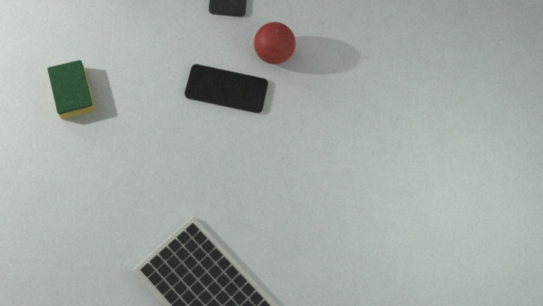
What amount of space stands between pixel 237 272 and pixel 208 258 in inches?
2.10

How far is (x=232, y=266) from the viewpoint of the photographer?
947mm

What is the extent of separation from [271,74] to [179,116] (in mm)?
188

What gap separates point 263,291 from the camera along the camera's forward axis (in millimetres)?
942

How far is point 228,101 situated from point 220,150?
94 mm

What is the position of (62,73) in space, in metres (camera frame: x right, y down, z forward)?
(-0.365, -0.139, 1.025)

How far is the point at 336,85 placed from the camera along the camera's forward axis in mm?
1095

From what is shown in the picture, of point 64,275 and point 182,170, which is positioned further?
point 182,170

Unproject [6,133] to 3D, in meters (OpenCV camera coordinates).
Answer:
(-0.454, -0.033, 1.009)

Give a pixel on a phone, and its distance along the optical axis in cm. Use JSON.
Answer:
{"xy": [226, 88], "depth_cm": 106.4}

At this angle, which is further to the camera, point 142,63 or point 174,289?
point 142,63

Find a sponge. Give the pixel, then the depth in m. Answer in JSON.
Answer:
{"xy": [71, 89], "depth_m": 1.016}

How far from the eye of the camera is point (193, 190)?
100.2 cm

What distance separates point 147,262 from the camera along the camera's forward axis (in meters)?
0.941

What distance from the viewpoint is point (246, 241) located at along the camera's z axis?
98.0 cm

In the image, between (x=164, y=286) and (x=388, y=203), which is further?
(x=388, y=203)

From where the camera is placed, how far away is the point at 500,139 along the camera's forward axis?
3.560ft

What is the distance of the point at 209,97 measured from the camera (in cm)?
105.6

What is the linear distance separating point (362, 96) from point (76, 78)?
1.684 ft
